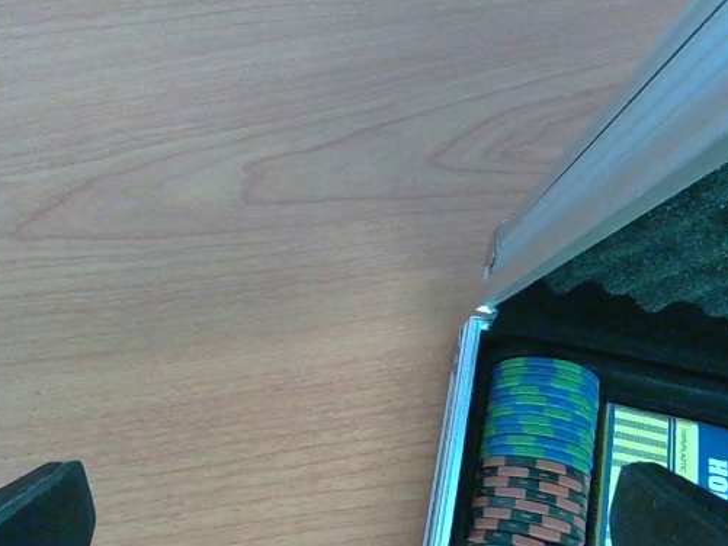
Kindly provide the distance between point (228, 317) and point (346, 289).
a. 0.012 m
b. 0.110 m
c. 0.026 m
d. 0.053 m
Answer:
d.
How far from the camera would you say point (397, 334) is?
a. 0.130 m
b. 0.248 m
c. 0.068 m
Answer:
b.
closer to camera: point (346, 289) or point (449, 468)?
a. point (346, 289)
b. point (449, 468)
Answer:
b.
